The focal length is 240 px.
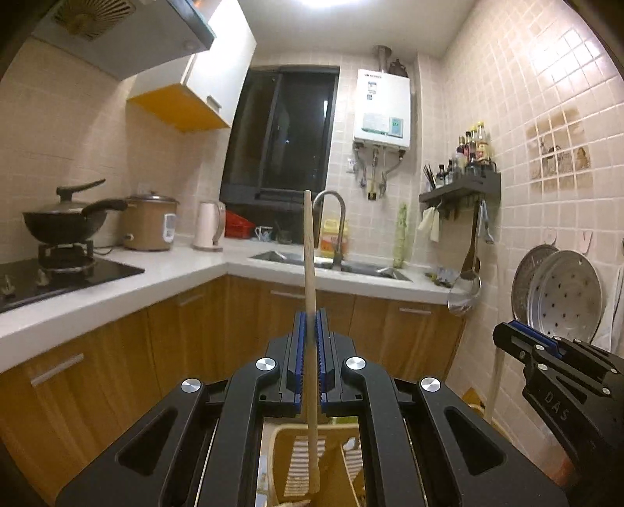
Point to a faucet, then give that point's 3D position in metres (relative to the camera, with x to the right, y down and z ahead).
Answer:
[339, 249], at (0.143, -0.047, 1.266)

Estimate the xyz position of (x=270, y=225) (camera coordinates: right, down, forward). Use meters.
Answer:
(-0.265, -0.216, 1.526)

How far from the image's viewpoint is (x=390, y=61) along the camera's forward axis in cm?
120.9

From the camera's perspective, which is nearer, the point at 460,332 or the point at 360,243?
the point at 460,332

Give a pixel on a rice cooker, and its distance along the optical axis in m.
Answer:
[152,224], 0.830 m

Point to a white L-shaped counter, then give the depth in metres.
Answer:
[187,273], 0.636 metres

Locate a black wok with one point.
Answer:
(66, 222)

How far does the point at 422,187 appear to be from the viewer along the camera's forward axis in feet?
3.898

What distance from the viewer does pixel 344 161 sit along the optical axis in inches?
54.48

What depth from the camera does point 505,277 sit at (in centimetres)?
63.7

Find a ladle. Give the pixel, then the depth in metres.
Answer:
(466,289), 0.796 metres

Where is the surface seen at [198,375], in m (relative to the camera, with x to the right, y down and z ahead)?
(-0.428, 0.440, 0.757)

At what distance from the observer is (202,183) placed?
49.93 inches

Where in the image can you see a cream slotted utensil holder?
(304, 460)

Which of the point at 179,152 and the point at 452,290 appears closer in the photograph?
the point at 452,290

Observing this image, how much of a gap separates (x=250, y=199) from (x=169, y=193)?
0.540 metres

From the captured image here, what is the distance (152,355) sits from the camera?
497 mm

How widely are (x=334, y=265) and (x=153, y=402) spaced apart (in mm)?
1029

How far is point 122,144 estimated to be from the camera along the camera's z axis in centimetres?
74.8

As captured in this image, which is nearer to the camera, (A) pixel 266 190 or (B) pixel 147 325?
(B) pixel 147 325

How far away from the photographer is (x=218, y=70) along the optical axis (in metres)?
0.832

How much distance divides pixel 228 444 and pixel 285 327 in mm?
915

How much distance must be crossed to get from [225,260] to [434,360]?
0.993 metres
